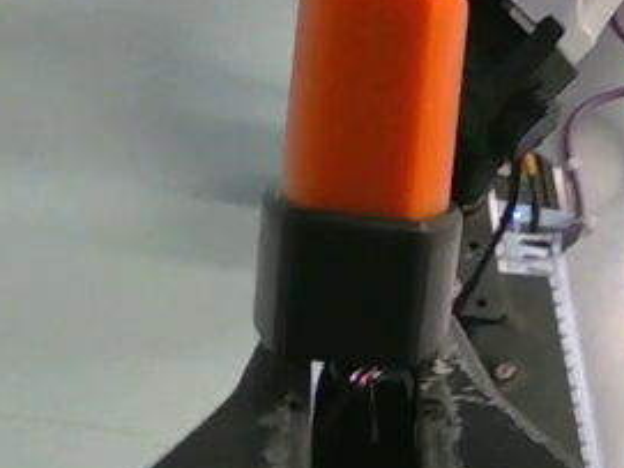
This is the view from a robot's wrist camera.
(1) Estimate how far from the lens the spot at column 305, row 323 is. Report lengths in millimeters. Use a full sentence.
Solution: In camera coordinates, the spot at column 305, row 323 has a depth of 106 millimeters.
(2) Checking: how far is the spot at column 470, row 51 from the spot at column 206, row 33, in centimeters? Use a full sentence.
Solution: The 3D distance between the spot at column 470, row 51 and the spot at column 206, row 33 comes to 21 centimeters.
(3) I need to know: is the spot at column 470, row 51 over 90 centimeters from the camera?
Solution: no
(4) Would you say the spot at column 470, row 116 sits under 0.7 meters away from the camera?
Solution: yes
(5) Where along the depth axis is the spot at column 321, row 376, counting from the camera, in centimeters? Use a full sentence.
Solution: The estimated depth of the spot at column 321, row 376 from the camera is 11 centimeters.
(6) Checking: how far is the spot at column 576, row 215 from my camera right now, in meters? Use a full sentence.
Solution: The spot at column 576, row 215 sits 0.63 meters from the camera.
